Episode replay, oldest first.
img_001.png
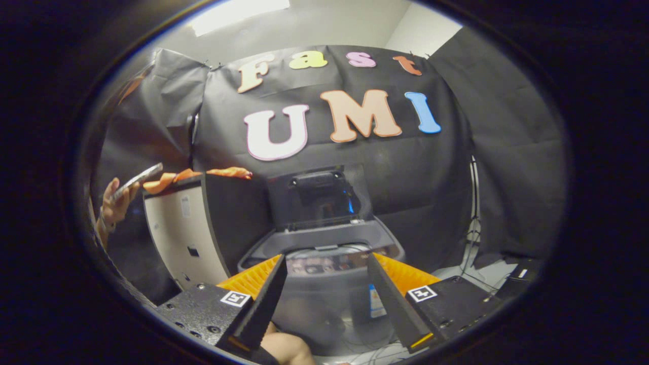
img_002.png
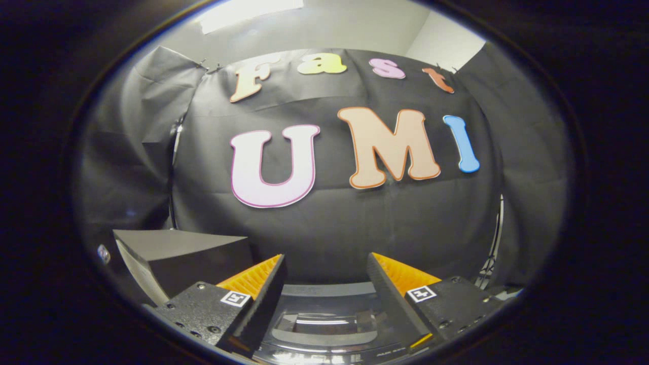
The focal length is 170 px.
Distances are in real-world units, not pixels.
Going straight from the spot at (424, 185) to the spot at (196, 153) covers 42 cm.
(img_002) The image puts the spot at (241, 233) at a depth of 23 cm.
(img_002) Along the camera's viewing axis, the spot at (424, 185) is 24 cm out.
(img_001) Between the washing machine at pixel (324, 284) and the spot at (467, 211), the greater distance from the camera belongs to the spot at (467, 211).
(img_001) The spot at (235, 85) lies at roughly 69 cm from the camera.
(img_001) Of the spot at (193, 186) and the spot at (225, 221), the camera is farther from the spot at (225, 221).
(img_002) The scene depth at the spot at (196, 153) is 25 cm.
